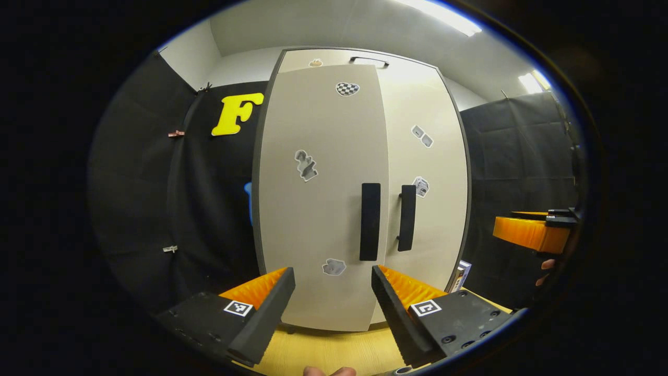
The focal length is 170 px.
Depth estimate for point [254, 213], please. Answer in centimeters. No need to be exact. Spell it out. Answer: Thirty-one centimetres
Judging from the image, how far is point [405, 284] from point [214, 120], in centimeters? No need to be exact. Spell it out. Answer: One hundred seven centimetres
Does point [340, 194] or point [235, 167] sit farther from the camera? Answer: Point [235, 167]
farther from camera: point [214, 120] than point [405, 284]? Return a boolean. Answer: True
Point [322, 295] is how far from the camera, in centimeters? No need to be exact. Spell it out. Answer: Twenty-seven centimetres
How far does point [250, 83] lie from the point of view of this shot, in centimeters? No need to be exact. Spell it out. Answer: Seventy-five centimetres
